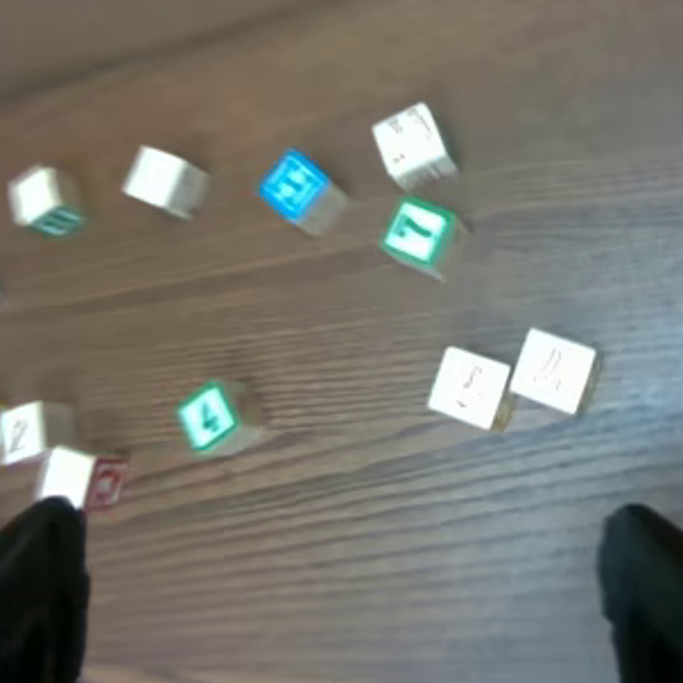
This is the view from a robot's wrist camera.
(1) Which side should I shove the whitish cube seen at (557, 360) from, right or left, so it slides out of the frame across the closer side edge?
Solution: left
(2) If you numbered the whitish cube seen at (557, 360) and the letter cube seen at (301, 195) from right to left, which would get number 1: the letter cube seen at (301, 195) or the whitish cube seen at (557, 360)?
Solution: the whitish cube
